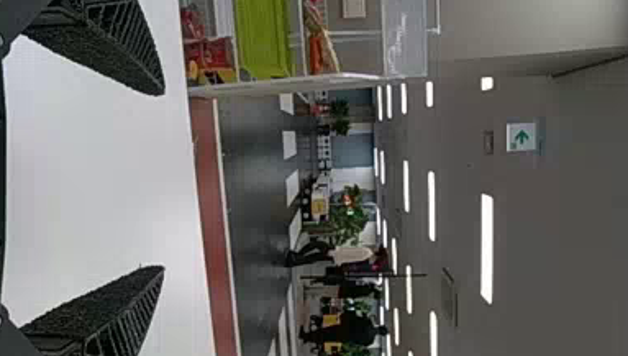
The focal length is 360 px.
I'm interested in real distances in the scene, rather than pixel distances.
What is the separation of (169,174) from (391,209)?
21.500 feet

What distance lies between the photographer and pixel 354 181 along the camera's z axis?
6710 millimetres

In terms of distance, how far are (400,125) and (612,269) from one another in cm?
447.8

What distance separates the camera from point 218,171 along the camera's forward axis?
9.955 ft

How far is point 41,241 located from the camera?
0.867 feet

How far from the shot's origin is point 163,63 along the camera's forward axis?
477 mm

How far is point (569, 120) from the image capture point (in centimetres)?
262.3

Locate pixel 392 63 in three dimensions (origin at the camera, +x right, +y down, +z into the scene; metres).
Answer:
(0.357, -0.522, 1.624)

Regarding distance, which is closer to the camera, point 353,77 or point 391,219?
point 353,77

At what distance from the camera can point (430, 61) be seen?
79.76 inches

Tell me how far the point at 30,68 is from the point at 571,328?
11.751 ft

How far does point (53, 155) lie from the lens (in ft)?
0.918

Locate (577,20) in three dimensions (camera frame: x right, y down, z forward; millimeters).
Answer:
(1427, -852, 1950)

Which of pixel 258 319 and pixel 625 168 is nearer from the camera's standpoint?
pixel 625 168

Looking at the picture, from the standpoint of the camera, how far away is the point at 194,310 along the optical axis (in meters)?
0.531

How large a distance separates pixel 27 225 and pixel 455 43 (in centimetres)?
215.3

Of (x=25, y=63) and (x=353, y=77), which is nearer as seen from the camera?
(x=25, y=63)

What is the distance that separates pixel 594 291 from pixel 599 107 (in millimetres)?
1264

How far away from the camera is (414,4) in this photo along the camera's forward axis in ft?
5.190

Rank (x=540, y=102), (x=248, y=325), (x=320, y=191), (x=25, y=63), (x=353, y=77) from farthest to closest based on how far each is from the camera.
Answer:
(x=320, y=191)
(x=248, y=325)
(x=540, y=102)
(x=353, y=77)
(x=25, y=63)

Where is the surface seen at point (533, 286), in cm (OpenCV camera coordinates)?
(200.1, 98.8, 325.9)

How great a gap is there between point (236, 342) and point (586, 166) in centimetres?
306.2

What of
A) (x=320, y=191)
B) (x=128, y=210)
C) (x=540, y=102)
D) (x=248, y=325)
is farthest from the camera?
(x=320, y=191)
